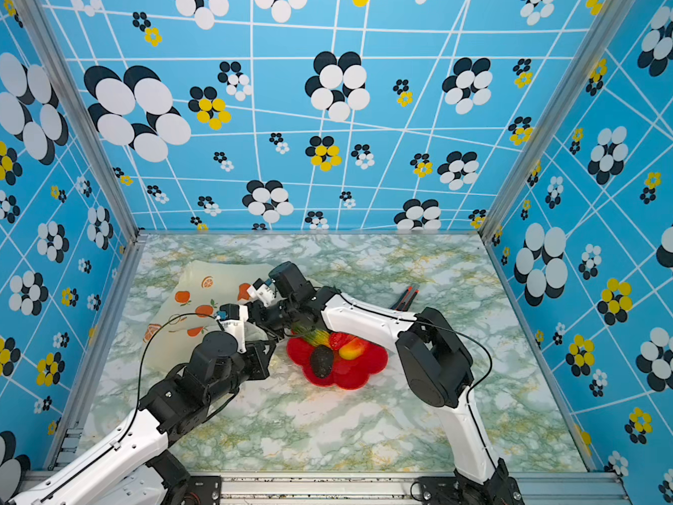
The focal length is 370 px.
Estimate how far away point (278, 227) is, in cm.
126.4
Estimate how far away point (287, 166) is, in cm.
108.5
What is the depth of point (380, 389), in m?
0.899
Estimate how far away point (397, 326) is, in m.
0.581
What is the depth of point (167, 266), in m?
1.145
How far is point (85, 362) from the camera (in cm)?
99.9
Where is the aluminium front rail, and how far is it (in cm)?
(223, 503), 75.7 cm
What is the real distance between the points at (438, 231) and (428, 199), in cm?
14.6
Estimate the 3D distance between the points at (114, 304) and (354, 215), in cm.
79.7
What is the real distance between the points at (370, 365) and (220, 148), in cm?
70.9
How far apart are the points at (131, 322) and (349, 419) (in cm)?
62.7
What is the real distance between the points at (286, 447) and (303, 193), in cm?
72.1
